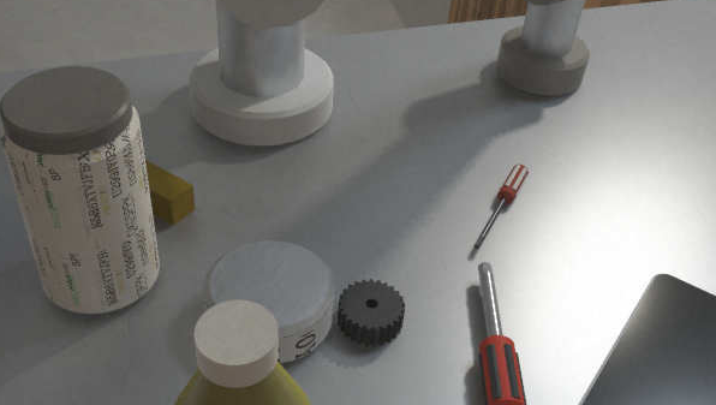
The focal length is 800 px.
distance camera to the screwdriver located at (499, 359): 0.494 m.
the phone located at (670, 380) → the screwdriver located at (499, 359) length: 0.114 m.
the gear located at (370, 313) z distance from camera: 0.522 m.
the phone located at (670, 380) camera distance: 0.510 m.
